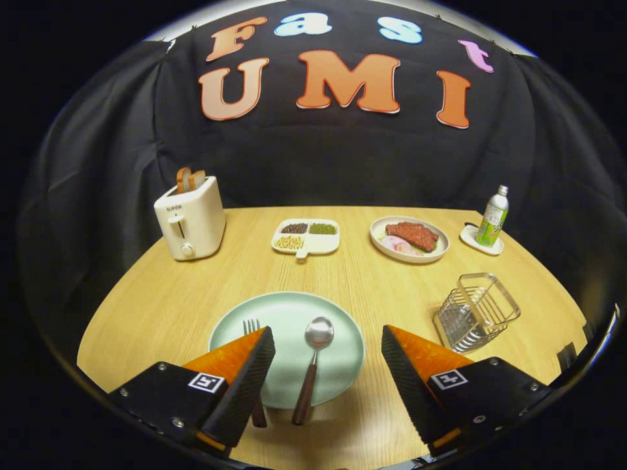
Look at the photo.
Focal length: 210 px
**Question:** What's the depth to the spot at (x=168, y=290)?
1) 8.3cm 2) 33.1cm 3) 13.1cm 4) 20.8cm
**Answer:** 2

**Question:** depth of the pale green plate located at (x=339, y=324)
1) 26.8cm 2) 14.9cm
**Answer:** 1

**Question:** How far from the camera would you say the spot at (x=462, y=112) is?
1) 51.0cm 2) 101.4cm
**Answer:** 1

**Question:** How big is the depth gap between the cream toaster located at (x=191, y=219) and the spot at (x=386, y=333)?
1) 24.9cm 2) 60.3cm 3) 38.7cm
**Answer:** 1

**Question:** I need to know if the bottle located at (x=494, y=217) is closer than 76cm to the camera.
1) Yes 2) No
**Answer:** 1

